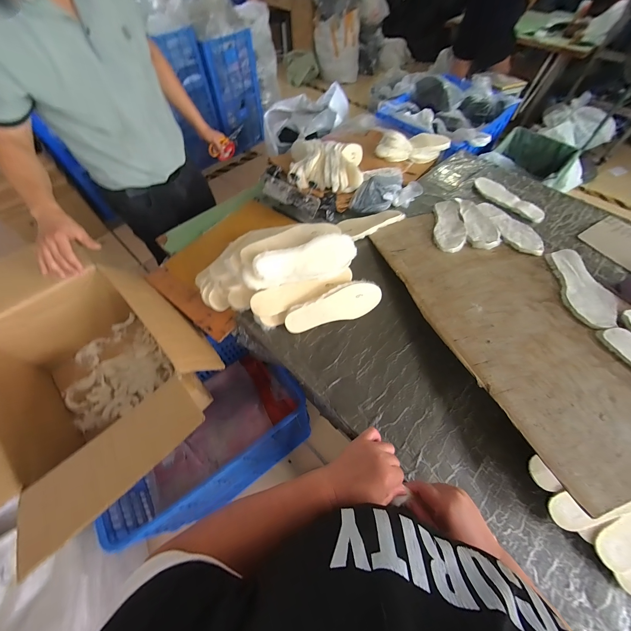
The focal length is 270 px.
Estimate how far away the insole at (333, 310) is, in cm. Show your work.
Edge pixels: (284, 320), (381, 292)
Real size ≈ 26.5 cm
Size in the image = √((381 − 284)² + (320 − 292)²) = 101 px
Distance = focal length × real size / size in the image = 270 × 26.5 / 101 = 70.8 cm
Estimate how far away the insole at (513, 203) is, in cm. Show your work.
Edge pixels: (473, 182), (544, 218)
Real size ≈ 29.2 cm
Size in the image = √((544 − 473)² + (218 − 182)²) = 80 px
Distance = focal length × real size / size in the image = 270 × 29.2 / 80 = 98.5 cm
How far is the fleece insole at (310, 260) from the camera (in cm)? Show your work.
Edge pixels: (256, 276), (355, 246)
Real size ≈ 26.5 cm
Size in the image = √((355 − 256)² + (276 − 246)²) = 103 px
Distance = focal length × real size / size in the image = 270 × 26.5 / 103 = 69.5 cm
